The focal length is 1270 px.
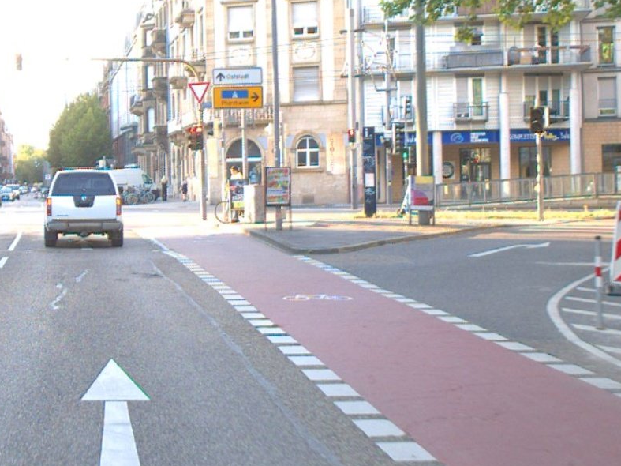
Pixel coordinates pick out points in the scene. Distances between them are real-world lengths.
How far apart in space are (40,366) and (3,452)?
303cm

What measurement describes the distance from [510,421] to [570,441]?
647 mm

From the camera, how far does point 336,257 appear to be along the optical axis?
2301 cm

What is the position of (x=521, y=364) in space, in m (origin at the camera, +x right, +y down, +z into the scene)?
(1.69, 1.00, 10.58)

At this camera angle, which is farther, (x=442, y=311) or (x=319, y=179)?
(x=319, y=179)

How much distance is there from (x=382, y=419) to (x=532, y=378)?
7.14 feet

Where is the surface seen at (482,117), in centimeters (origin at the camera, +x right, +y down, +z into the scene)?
(961, -625, 7316)

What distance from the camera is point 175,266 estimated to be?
21.2m

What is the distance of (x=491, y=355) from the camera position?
11.1m

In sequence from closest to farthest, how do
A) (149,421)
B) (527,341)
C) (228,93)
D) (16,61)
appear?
(149,421), (527,341), (228,93), (16,61)

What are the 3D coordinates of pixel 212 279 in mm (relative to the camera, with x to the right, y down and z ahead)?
(-1409, 638, 18283)

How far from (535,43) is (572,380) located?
6358 centimetres

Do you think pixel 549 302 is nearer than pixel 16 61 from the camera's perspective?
Yes

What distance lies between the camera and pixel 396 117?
242 feet

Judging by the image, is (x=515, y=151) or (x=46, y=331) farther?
(x=515, y=151)

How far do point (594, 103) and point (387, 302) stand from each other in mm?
62634

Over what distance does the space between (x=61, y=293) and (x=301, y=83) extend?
5928 cm

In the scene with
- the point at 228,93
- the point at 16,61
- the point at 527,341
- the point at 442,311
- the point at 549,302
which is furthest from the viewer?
the point at 16,61

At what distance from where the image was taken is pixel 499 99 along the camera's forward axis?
7285cm

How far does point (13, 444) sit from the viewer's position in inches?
282

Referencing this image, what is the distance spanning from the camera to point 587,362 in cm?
1081

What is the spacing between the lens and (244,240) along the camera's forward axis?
95.0 ft

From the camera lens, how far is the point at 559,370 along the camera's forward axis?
10289 millimetres
